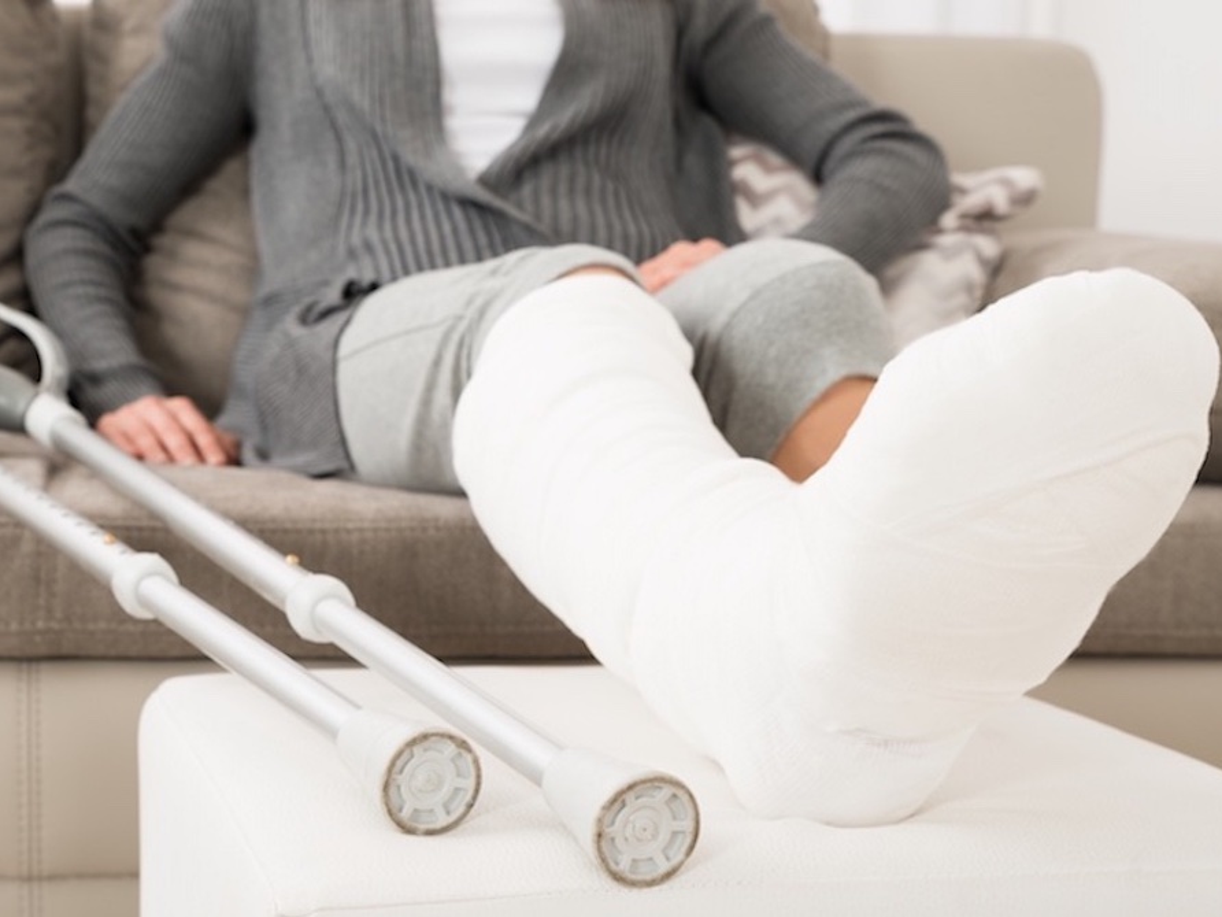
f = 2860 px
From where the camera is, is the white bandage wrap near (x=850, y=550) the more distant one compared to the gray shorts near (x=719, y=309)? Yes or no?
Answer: No
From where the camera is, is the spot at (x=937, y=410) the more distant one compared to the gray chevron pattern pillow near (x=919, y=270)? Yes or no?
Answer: No
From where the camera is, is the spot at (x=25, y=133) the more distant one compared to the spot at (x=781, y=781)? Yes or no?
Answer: Yes
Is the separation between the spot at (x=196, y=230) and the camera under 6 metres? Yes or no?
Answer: Yes
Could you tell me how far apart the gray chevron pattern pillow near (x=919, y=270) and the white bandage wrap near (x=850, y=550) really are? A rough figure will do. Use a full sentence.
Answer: As the crow flies, the gray chevron pattern pillow near (x=919, y=270) to the white bandage wrap near (x=850, y=550) is 1.0 metres.
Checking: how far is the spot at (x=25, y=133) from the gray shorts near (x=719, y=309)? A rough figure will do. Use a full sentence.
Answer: From the spot at (x=25, y=133) to the gray shorts near (x=719, y=309) it is 0.8 metres.
